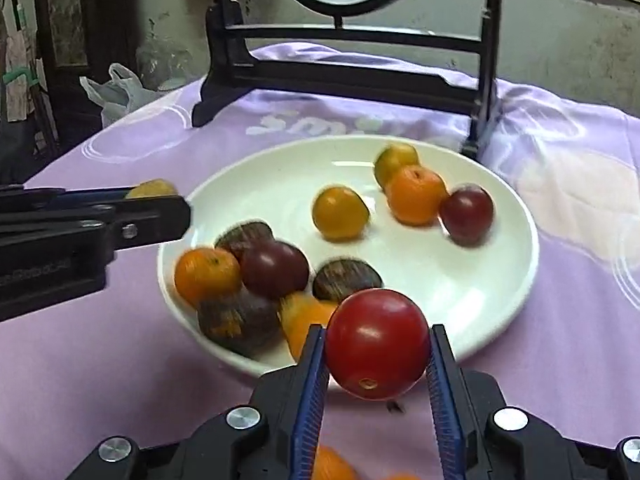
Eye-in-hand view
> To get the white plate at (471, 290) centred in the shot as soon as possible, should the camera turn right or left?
Right.
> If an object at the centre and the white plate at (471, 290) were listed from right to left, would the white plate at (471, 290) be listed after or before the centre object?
Before.
